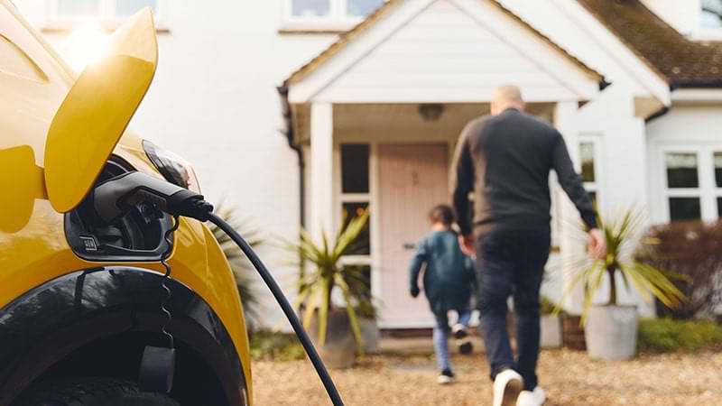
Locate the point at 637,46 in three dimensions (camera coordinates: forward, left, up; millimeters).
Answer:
(9531, -3975, 2250)

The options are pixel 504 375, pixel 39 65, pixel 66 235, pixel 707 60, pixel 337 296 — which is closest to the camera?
pixel 66 235

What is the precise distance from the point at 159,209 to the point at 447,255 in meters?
4.28

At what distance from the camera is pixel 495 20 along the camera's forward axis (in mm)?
6547

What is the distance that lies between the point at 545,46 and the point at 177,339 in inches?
236

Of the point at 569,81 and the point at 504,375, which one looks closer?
the point at 504,375

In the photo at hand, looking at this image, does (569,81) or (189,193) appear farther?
(569,81)

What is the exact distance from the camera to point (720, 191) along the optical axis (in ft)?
29.5

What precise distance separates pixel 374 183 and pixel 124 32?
7.26m

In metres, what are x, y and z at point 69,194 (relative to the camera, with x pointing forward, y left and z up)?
(1.03, 0.45, 0.01)

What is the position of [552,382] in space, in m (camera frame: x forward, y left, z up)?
(4.93, -1.43, -1.34)

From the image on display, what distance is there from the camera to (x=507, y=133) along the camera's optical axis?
3607mm

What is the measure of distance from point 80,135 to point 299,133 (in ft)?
23.2

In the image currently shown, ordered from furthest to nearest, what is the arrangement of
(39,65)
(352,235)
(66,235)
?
(352,235)
(39,65)
(66,235)

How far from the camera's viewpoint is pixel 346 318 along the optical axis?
5680mm

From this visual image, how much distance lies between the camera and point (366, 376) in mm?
5340

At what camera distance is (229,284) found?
1.50 m

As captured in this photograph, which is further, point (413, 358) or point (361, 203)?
point (361, 203)

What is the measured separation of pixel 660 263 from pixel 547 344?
1.91m

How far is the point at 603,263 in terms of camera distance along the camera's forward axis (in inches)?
239

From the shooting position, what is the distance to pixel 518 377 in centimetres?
327

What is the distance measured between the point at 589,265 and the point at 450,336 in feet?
5.49

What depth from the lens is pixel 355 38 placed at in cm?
643
